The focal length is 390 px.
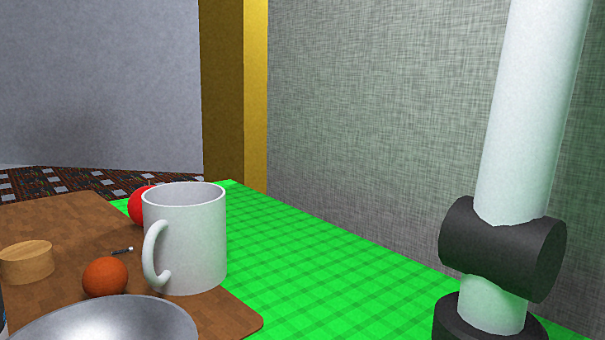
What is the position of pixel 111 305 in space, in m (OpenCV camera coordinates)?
(-0.163, 0.115, 0.324)

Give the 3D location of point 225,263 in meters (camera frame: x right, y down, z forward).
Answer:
(-0.087, 0.105, 0.433)

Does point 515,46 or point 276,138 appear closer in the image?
point 515,46

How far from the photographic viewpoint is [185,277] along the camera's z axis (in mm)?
391

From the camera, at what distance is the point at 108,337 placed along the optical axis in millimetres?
314

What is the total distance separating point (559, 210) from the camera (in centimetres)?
46.4

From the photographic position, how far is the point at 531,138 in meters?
0.280

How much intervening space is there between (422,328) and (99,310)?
28.6 centimetres

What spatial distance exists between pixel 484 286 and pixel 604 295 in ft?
0.776

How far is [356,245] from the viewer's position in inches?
20.98

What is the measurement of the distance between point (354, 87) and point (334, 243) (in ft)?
0.900

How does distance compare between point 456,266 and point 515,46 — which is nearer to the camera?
point 515,46

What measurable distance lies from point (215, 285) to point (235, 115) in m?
1.240

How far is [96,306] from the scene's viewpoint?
320 millimetres

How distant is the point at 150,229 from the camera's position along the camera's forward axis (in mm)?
355

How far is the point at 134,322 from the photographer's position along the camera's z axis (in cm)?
32.2

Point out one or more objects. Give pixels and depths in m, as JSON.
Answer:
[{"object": "cylinder", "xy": [26, 262], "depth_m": 0.398}, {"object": "ball", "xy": [105, 277], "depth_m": 0.362}, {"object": "mug", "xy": [184, 237], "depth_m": 0.380}]
